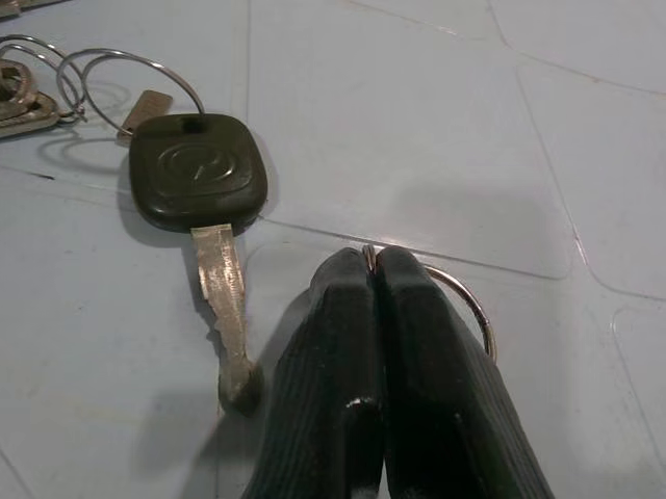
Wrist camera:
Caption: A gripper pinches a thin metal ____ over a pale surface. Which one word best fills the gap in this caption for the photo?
ring
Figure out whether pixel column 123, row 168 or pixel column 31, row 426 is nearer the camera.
Closer: pixel column 31, row 426
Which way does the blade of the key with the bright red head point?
The key's head is dark, nearly black, rather than red, and its blade points toward the bottom of the photo.
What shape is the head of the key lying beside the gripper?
A rounded square
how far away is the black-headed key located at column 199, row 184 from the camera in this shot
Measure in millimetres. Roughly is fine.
Estimated at 103 millimeters.
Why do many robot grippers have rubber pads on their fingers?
Rubber adds friction, so objects are less likely to slip out of the grip.
